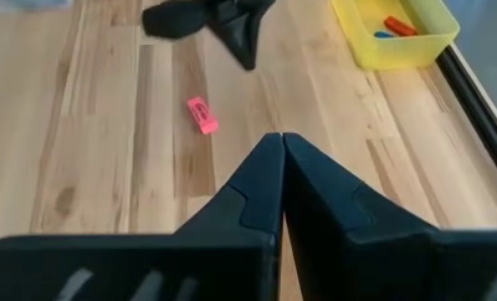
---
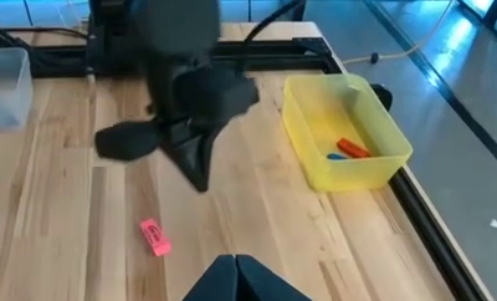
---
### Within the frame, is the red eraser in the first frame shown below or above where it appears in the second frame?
above

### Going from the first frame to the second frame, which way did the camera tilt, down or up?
up

